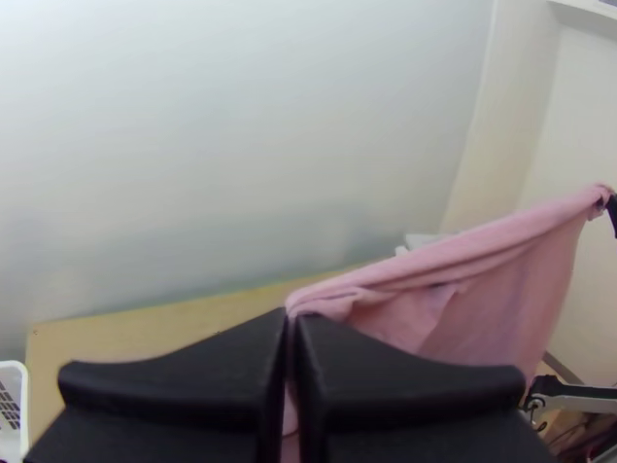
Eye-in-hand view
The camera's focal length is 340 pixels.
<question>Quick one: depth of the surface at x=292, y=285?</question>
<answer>36.1 inches</answer>
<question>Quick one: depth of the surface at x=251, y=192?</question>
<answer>29.7 inches</answer>
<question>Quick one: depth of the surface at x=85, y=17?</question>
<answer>15.5 inches</answer>
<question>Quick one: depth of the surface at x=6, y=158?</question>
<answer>16.5 inches</answer>
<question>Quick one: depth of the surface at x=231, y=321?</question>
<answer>29.6 inches</answer>
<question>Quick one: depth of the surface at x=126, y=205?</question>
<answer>24.1 inches</answer>
